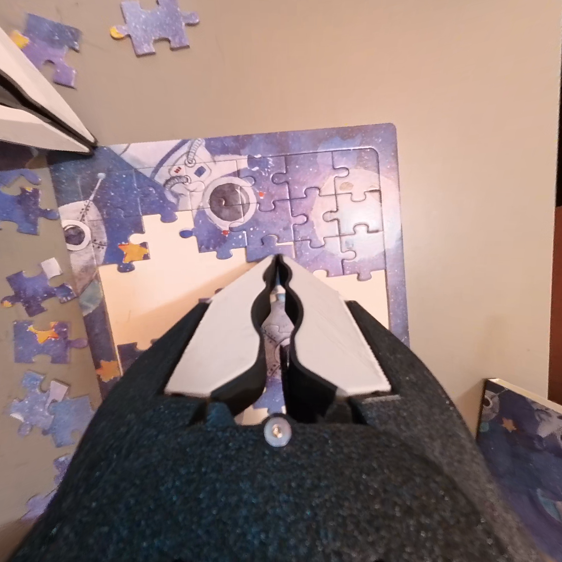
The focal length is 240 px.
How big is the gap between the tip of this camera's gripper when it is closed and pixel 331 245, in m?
0.038

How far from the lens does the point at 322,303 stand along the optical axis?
9.5cm

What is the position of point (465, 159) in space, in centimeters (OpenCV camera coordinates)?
(12.8, -8.5, 16.4)

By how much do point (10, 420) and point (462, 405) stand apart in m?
0.317

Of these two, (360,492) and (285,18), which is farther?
(285,18)

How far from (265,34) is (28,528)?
35.5 cm

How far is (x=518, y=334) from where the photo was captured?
183 millimetres

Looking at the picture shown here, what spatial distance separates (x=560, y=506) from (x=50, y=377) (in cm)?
32.5

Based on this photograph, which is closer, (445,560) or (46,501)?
(445,560)

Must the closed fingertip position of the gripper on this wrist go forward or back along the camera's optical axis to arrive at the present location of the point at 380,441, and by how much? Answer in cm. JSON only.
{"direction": "back", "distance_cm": 10.2}

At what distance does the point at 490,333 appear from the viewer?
18.1 cm

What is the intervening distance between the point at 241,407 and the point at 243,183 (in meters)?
0.129

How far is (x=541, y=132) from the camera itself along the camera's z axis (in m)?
0.168

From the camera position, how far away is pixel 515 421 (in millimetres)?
164

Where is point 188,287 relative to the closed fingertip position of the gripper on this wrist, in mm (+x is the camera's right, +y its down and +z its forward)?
(-60, 19, 2)

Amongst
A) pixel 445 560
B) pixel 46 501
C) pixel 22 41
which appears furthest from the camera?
pixel 46 501

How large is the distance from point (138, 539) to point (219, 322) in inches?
2.14

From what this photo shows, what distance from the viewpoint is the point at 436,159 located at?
0.162 m

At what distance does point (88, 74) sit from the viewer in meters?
0.136

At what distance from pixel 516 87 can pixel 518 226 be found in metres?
0.095

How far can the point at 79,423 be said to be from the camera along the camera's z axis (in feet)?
0.511

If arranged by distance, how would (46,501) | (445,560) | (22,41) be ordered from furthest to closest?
(46,501), (22,41), (445,560)

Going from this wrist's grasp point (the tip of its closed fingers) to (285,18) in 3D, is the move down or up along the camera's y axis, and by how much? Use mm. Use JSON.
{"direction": "up", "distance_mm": 144}

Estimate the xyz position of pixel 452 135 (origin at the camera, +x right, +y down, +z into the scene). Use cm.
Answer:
(11.8, -10.0, 16.2)

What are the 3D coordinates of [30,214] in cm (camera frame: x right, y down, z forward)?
(-14.8, -3.9, 14.0)

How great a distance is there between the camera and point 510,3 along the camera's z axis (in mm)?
156
